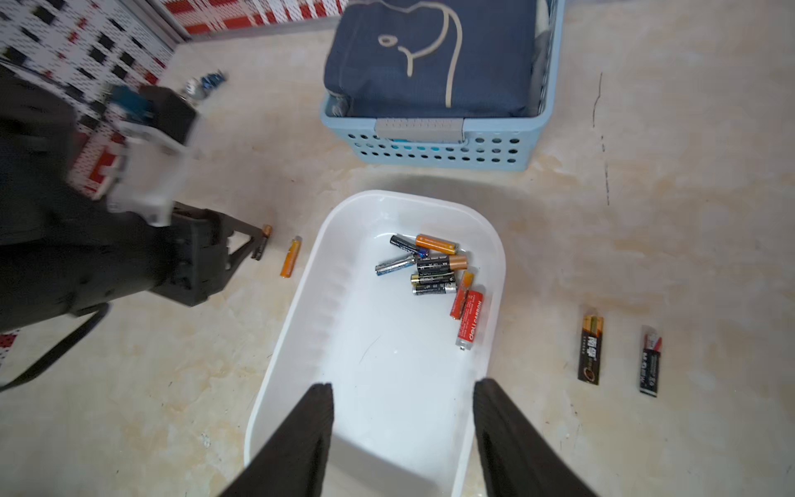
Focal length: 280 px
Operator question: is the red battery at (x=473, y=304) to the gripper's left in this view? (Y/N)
N.

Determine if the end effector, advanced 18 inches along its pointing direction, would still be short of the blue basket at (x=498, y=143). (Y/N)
N.

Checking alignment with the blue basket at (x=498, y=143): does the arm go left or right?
Right.

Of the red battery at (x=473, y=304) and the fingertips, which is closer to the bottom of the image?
The fingertips.

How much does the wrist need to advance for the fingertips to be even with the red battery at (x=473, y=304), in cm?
Around 13.9 centimetres.

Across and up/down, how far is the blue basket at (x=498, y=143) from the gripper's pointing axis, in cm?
8.6 centimetres right / 5.2 centimetres up.

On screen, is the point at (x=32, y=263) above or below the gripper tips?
Above.

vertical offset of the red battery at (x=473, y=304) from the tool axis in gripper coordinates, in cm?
6.9 centimetres down.

